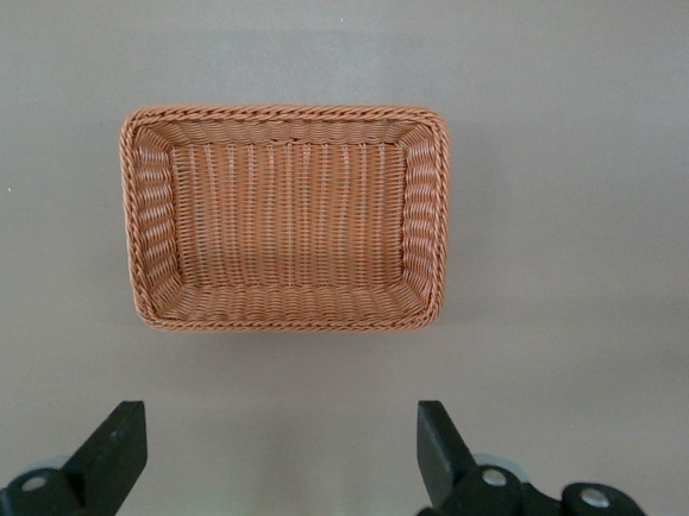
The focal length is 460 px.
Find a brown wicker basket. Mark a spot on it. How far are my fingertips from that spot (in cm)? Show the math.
Where the fingertips would meet: pixel (282, 411), depth ≈ 16.4 cm
Brown wicker basket: pixel (277, 216), depth ≈ 54.4 cm
Forward = object depth - fingertip depth = 54.4 - 16.4 = 38.0 cm
Right of the fingertips ≈ -3.0 cm
Down from the fingertips ≈ -8.6 cm
Total distance = sqrt(forward^2 + right^2 + down^2) = sqrt(38.0^2 + (-3.0)^2 + (-8.6)^2) = 39.1 cm
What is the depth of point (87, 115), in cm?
52.4
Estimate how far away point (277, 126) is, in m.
0.488
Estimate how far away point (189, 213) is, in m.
0.541
